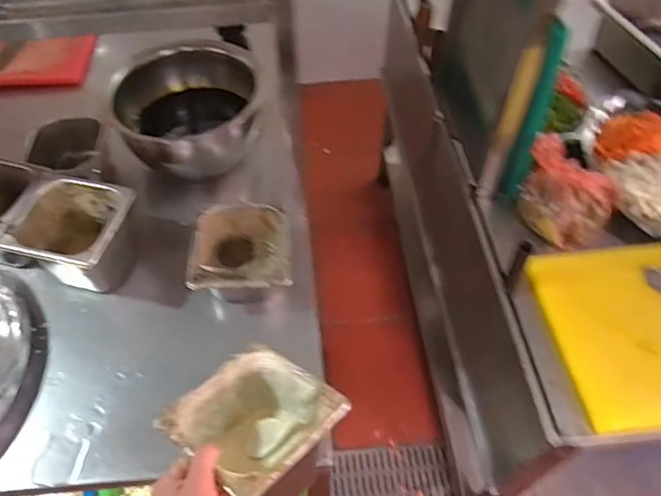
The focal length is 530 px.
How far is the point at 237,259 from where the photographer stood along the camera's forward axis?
102.2 centimetres

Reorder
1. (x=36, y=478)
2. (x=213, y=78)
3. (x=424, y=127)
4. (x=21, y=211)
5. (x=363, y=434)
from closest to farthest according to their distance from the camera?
(x=36, y=478)
(x=21, y=211)
(x=213, y=78)
(x=424, y=127)
(x=363, y=434)

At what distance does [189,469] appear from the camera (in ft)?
1.784

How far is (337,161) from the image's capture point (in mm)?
2220

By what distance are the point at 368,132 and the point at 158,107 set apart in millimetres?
1117

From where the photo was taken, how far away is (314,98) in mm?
2190

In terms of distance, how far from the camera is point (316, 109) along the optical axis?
87.06 inches

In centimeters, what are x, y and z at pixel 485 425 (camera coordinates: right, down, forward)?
(29.1, 33.4, 102.1)

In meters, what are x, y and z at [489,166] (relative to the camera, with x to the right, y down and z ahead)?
(0.296, -0.152, 1.013)

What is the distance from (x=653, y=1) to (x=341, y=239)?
132.4 centimetres

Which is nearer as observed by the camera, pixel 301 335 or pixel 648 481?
pixel 301 335

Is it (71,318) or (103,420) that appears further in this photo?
(71,318)

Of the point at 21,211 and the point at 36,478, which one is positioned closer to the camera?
the point at 36,478

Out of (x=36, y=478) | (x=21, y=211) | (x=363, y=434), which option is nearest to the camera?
(x=36, y=478)

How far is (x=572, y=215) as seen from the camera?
3.091 ft

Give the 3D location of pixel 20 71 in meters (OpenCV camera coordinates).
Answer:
(-0.800, -0.455, 1.337)

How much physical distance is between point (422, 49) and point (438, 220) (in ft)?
1.446

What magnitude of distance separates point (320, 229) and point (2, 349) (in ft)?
5.251

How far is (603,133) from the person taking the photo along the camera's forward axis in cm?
110.0

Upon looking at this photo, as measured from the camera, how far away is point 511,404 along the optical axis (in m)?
0.902

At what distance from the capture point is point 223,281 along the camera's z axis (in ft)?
2.712

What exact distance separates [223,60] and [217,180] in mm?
246

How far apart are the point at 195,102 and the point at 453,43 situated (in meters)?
0.569
